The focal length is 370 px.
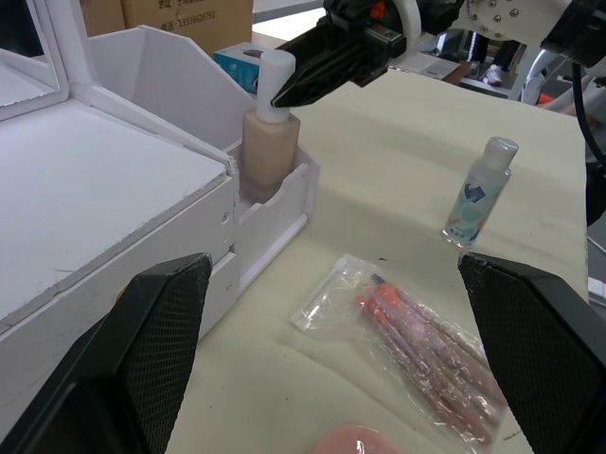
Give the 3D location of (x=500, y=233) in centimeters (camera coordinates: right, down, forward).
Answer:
(19.3, 0.9, 36.5)

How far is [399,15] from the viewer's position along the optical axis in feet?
0.82

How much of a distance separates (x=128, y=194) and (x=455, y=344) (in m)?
0.23

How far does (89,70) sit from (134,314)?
0.20 m

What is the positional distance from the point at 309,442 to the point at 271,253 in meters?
0.14

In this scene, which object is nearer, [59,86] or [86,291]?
[86,291]

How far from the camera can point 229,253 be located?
0.775 ft

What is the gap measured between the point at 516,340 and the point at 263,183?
9.42 inches

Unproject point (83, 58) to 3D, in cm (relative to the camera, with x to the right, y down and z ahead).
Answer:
(-12.5, -9.4, 20.8)

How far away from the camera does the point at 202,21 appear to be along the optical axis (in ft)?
1.88

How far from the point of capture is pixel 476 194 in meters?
0.31

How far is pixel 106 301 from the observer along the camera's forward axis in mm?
155

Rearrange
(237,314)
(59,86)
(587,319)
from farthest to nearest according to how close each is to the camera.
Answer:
(237,314) → (59,86) → (587,319)

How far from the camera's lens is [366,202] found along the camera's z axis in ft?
1.27

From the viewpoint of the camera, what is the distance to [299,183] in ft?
1.00

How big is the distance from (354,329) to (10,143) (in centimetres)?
24.0

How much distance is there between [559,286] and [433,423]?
18.7cm

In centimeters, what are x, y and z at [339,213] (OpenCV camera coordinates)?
(3.5, -1.1, 37.3)

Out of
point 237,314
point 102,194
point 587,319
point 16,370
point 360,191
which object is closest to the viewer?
point 587,319

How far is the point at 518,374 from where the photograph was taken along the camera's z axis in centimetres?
7.6

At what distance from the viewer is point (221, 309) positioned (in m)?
0.25

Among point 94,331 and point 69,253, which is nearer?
point 94,331

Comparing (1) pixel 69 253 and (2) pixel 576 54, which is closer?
(1) pixel 69 253
